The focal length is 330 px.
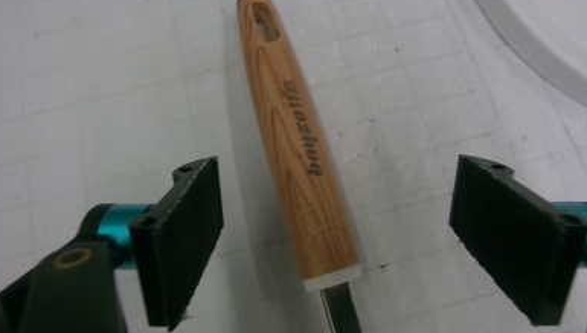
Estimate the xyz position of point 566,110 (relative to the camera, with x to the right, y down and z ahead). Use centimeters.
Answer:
(11.4, -2.3, 13.4)

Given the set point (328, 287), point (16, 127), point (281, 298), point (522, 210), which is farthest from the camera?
point (16, 127)

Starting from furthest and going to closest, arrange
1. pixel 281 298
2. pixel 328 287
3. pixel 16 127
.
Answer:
1. pixel 16 127
2. pixel 281 298
3. pixel 328 287

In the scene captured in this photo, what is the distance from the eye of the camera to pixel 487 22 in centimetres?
14.6

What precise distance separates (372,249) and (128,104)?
0.117m

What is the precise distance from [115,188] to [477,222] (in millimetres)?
130

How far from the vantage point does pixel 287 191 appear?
0.358 ft

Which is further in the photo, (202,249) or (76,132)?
(76,132)

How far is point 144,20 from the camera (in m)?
0.153

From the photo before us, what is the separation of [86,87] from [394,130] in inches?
5.27

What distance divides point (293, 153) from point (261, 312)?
0.059 meters

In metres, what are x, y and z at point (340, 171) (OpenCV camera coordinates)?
(0.019, 0.002, 0.132)

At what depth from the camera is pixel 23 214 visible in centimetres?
13.4

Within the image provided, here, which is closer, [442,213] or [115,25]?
[442,213]

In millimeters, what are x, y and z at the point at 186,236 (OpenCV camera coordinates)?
(-24, 16, 76)

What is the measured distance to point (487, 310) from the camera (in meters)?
0.118

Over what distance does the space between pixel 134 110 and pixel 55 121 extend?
0.034 metres

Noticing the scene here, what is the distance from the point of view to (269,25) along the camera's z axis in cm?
13.4

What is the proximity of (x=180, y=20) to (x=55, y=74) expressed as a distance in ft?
0.196

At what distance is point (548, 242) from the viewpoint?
0.065m

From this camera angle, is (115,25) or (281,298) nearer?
(281,298)

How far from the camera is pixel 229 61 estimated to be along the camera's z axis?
14.6 cm

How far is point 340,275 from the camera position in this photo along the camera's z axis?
100 mm
